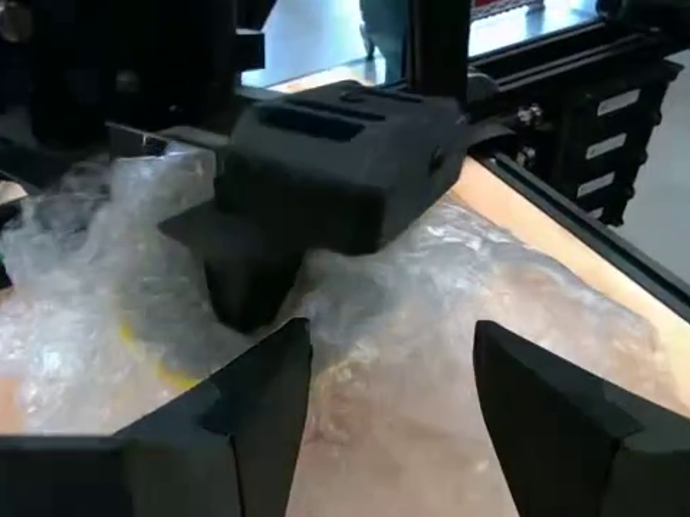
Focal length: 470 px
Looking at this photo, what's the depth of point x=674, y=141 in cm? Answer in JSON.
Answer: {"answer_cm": 156.4}
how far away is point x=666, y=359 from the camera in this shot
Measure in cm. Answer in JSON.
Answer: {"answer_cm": 20.3}
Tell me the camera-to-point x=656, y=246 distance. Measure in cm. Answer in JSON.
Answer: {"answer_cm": 122.9}
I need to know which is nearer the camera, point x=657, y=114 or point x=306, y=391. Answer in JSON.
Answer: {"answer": "point x=306, y=391"}
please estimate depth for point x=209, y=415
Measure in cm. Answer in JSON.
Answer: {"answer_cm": 6.3}
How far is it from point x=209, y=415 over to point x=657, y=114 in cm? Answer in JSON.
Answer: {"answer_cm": 50.7}
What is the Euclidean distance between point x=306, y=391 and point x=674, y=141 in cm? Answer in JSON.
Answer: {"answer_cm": 190.8}
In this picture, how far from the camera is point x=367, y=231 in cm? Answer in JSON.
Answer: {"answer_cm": 9.2}
